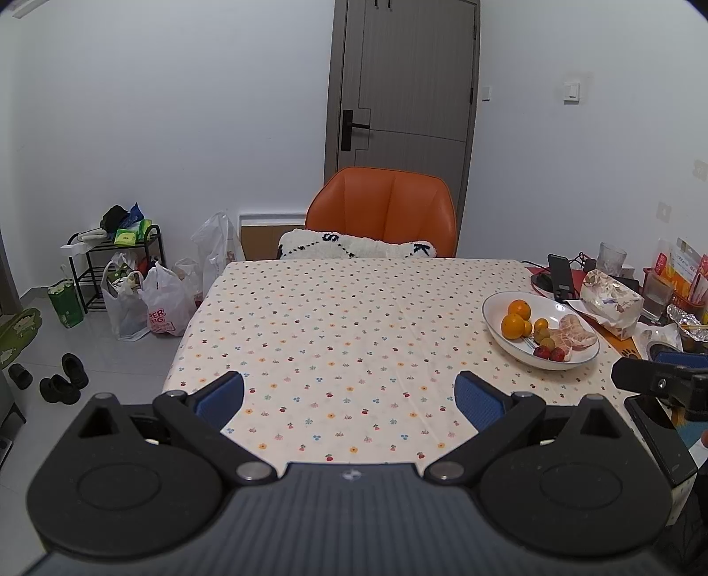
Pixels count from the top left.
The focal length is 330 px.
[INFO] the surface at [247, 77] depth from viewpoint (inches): 55.7
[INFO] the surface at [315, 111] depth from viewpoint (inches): 62.0
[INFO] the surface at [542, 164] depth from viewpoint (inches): 47.1
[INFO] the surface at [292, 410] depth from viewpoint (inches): 13.2
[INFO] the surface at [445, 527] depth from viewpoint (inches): 1.7
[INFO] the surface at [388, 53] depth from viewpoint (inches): 57.1
